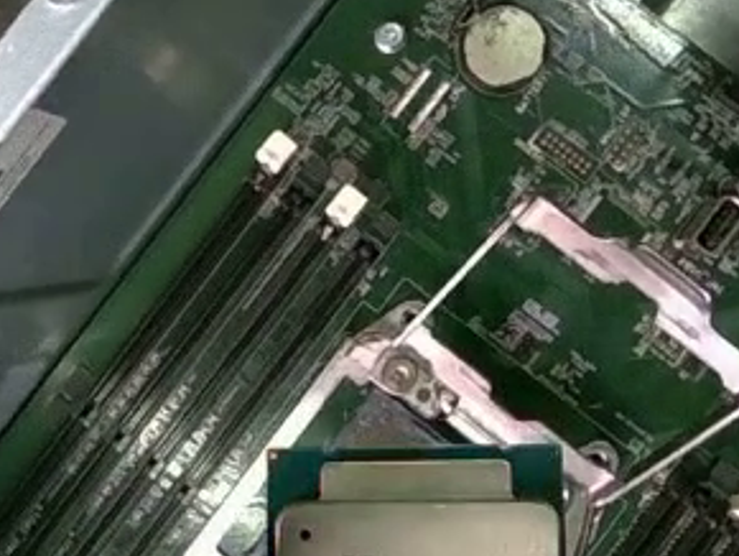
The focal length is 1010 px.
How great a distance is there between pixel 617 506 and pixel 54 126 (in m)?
0.17

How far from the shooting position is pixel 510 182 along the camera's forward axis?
0.816ft

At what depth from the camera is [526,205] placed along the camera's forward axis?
248mm

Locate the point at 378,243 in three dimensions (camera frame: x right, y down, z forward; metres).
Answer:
(0.002, -0.008, 0.233)

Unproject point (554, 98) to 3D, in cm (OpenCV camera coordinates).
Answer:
(4.6, -4.5, 24.8)

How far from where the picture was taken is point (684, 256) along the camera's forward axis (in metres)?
0.25

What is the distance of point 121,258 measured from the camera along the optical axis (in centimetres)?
24.2

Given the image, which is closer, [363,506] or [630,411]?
[363,506]

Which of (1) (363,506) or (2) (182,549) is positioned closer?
(1) (363,506)

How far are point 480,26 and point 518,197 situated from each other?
0.142 feet

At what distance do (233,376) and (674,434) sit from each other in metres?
0.11

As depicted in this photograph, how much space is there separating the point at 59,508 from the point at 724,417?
16.2 cm

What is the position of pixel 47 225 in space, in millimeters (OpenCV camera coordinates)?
(-56, -9, 175)

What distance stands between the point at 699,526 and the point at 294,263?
4.47 inches

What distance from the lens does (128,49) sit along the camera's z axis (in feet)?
0.49

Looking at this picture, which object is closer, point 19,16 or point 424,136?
point 19,16

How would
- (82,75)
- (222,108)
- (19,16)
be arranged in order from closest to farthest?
1. (19,16)
2. (82,75)
3. (222,108)

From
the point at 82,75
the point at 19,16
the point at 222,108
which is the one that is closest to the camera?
the point at 19,16

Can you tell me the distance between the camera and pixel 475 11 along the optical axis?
0.24m

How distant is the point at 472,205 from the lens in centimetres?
24.9

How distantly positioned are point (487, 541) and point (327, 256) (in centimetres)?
10.6

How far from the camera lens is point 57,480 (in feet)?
0.83

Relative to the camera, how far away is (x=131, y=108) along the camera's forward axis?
17.2 cm
